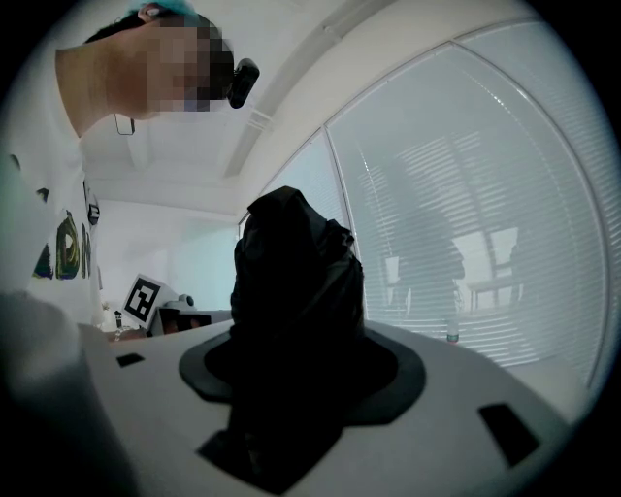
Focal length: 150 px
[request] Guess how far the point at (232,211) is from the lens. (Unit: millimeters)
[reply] Its depth is about 2554 mm.
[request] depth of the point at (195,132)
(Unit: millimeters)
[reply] Maybe 1535 mm.
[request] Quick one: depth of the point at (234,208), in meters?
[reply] The camera is 2.594 m from the point at (234,208).
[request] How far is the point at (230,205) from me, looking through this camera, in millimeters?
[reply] The point at (230,205) sits about 2562 mm away.
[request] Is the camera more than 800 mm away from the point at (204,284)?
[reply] yes
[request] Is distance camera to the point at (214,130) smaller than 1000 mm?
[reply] no
